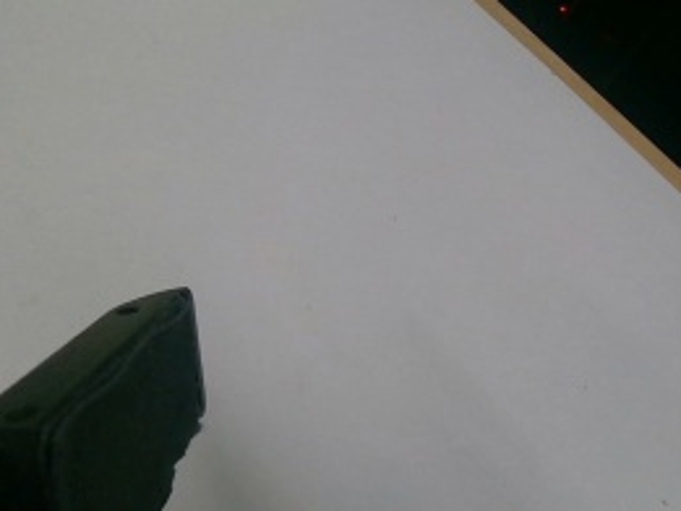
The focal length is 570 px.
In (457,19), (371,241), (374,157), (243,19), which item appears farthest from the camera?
(457,19)

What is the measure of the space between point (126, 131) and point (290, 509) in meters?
0.13

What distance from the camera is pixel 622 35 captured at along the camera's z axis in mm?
1480

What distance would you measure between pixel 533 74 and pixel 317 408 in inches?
12.05

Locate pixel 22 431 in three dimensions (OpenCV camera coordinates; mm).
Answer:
(-30, 17, 58)

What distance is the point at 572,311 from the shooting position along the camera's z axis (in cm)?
22.7

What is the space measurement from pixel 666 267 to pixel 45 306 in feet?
0.91

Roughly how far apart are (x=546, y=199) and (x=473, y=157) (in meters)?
0.04

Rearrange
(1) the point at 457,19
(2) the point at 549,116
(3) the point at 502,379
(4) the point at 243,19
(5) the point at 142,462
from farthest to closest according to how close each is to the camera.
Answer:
(1) the point at 457,19 > (2) the point at 549,116 > (4) the point at 243,19 > (3) the point at 502,379 > (5) the point at 142,462

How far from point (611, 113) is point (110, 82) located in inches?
15.25

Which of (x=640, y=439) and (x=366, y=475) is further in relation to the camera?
(x=640, y=439)

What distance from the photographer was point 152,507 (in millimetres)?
77

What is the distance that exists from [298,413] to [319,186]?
0.305 feet

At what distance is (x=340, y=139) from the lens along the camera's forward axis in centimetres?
24.2

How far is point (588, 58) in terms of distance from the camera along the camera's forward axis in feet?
5.23

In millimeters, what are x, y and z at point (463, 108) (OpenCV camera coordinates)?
(67, -80, 305)

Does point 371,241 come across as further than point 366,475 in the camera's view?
Yes

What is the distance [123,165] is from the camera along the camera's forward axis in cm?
18.8

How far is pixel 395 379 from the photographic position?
173 millimetres

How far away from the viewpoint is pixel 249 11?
0.28m

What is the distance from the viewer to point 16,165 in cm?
17.3

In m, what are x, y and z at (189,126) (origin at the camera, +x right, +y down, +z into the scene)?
(-0.053, -0.046, 0.212)

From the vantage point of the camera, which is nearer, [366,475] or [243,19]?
[366,475]
